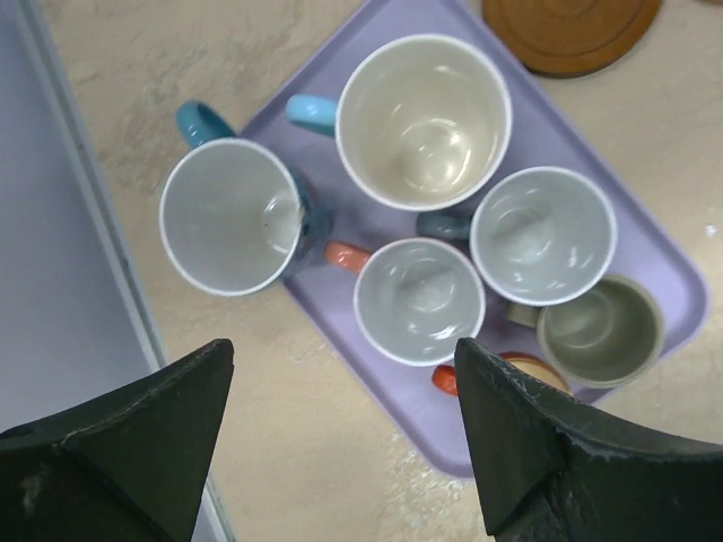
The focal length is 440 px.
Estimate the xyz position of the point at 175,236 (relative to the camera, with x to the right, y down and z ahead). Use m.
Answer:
(-0.105, -0.021, 0.241)

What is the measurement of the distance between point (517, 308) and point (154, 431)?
8.60 inches

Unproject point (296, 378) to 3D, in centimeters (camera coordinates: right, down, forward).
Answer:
(-5.6, 8.2, 34.6)

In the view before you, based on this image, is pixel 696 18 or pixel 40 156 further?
pixel 40 156

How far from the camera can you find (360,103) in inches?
8.93

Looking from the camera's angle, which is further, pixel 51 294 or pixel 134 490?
pixel 51 294

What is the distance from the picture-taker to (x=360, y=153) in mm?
237

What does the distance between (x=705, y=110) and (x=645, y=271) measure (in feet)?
0.352

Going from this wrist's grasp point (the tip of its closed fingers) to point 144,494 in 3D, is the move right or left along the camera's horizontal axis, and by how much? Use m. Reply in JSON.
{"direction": "left", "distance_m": 0.036}

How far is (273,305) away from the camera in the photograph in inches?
13.57

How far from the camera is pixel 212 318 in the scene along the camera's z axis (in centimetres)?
35.6

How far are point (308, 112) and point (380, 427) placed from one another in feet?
0.762

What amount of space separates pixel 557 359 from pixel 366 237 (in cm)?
15.1

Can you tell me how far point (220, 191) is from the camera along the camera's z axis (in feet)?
0.878

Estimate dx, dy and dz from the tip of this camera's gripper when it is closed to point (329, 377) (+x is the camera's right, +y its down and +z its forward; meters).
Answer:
(-0.021, 0.055, 0.192)

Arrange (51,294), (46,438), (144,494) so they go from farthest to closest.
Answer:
(51,294) → (144,494) → (46,438)

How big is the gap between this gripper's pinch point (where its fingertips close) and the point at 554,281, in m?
0.143

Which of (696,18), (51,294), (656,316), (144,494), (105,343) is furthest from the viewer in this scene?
(105,343)

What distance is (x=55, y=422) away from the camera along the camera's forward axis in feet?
0.253

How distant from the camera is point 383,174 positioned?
27.1 centimetres

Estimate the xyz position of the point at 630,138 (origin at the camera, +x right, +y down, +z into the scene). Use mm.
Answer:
(173, -89, 285)

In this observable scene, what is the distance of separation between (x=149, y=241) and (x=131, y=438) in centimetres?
31.7

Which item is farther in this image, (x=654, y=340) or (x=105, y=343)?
(x=105, y=343)

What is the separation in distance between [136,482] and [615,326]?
0.283 m

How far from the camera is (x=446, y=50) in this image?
0.206 metres

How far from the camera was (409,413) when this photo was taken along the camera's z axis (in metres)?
0.330

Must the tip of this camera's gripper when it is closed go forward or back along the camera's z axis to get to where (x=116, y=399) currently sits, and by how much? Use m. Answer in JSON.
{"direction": "back", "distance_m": 0.057}
